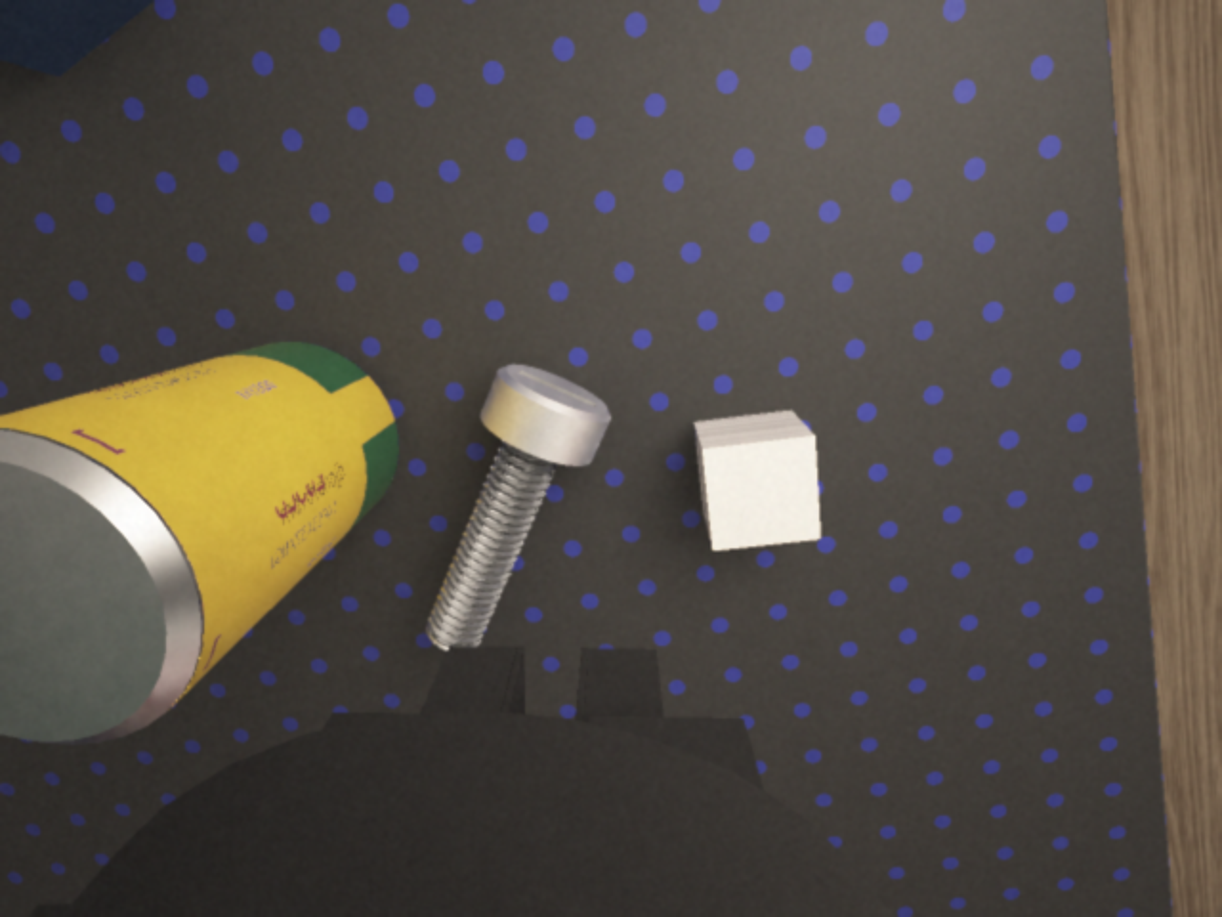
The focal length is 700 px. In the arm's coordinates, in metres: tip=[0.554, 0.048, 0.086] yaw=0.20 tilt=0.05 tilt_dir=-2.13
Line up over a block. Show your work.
Block: pixel (758, 480)
Spot straight below the gripper: (594, 473)
Error right in the picture: about 0.051 m
Error up in the picture: about 0.010 m
Picture right, in the arm's axes = (cos(yaw), sin(yaw)) = (cos(0.20), sin(0.20)) = (0.980, 0.199)
Picture up, in the arm's axes = (-sin(yaw), cos(yaw)) = (-0.199, 0.980)
Move = error right * picture right + error up * picture up = 0.051 * (0.980, 0.199) + 0.010 * (-0.199, 0.980) = (0.048, 0.020) m
Goal = tip + move = (0.554, 0.048) + (0.048, 0.020) = (0.602, 0.068) m
Length of the move = sqrt(0.048^2 + 0.020^2) = 0.052 m
Already lined up (within 0.02 m)? 0.052 >= 0.02, so no
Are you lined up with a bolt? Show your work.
Bolt: pixel (514, 490)
Spot straight below the gripper: (594, 473)
Error right in the picture: about -0.024 m
Error up in the picture: about 0.003 m
Picture right, in the arm's axes = (cos(yaw), sin(yaw)) = (cos(0.20), sin(0.20)) = (0.980, 0.199)
Picture up, in the arm's axes = (-sin(yaw), cos(yaw)) = (-0.199, 0.980)
Move = error right * picture right + error up * picture up = -0.024 * (0.980, 0.199) + 0.003 * (-0.199, 0.980) = (-0.024, -0.002) m
Goal = tip + move = (0.554, 0.048) + (-0.024, -0.002) = (0.530, 0.046) m
Length of the move = sqrt((-0.024)^2 + (-0.002)^2) = 0.024 m
Lined up (within 0.02 m)? 0.024 >= 0.02, so no
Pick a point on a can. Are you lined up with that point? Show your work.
Can: pixel (170, 526)
Spot straight below the gripper: (594, 473)
Error right in the picture: about -0.071 m
Error up in the picture: about 0.028 m (measured parallel to the ground, though from here the point appears below the landing spot)
Picture right, in the arm's axes = (cos(yaw), sin(yaw)) = (cos(0.20), sin(0.20)) = (0.980, 0.199)
Picture up, in the arm's axes = (-sin(yaw), cos(yaw)) = (-0.199, 0.980)
Move = error right * picture right + error up * picture up = -0.071 * (0.980, 0.199) + 0.028 * (-0.199, 0.980) = (-0.075, 0.013) m
Goal = tip + move = (0.554, 0.048) + (-0.075, 0.013) = (0.479, 0.061) m
Length of the move = sqrt((-0.075)^2 + 0.013^2) = 0.076 m
Lined up (within 0.02 m)? 0.076 >= 0.02, so no
